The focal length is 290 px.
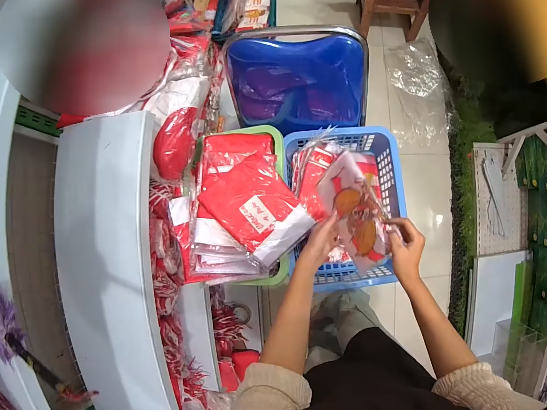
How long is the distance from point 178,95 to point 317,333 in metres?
1.110

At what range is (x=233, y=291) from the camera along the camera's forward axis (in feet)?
4.065

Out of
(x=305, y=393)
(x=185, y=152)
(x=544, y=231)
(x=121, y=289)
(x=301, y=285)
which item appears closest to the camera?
(x=305, y=393)

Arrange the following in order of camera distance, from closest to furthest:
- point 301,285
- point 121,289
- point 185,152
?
point 301,285
point 121,289
point 185,152

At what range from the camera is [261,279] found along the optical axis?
0.723m

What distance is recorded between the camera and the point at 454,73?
1088mm

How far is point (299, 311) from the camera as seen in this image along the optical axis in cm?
48.3

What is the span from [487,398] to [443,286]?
1.129 meters

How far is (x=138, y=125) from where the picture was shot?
0.565 m

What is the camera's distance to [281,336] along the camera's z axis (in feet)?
1.491

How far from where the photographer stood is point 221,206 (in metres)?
0.678

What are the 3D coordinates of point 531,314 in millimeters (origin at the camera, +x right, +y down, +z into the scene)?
(1184, 578, 895)

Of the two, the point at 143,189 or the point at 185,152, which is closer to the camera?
the point at 143,189

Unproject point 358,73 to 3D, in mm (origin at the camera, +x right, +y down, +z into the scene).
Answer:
(183, -297, 586)

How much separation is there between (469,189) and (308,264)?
1.027 metres

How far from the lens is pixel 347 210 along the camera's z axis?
58.3cm

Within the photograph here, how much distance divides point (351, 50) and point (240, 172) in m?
0.384

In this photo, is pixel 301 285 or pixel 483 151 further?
pixel 483 151

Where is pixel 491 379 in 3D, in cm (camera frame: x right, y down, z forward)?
(29.1, 26.7, 27.1)

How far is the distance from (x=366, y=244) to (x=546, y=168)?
3.360ft

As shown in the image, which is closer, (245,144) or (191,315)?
(245,144)

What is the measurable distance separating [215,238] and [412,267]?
438mm

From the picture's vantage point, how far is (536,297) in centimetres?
89.3
